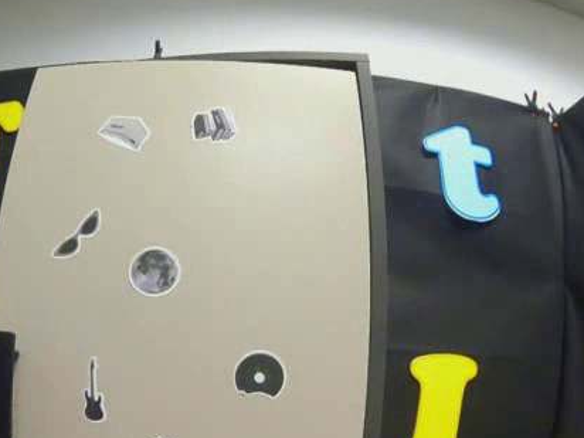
Ranking point column 539, row 329 and point column 284, row 10 by distance from the camera, which comes out farther?

Point column 284, row 10

Ranking point column 512, row 393 and point column 316, row 112 by distance from the camera, which comes out farther?

Point column 512, row 393

Ranking point column 180, row 437 and point column 384, row 272 by distance from the camera, which comes out farther?

Point column 384, row 272

